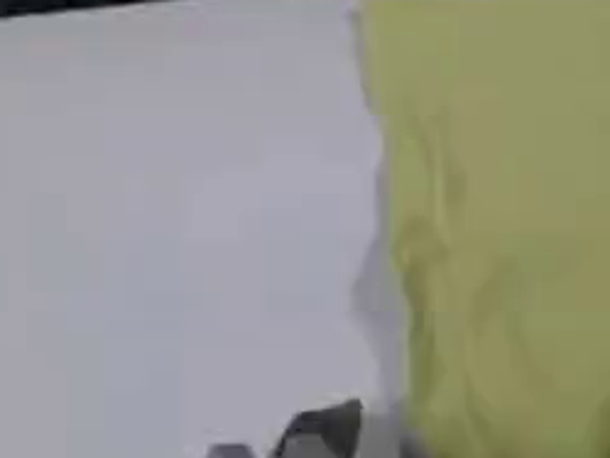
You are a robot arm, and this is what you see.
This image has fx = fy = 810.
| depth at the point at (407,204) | 32.3 cm |
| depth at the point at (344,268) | 29.8 cm |
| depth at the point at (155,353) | 27.5 cm |
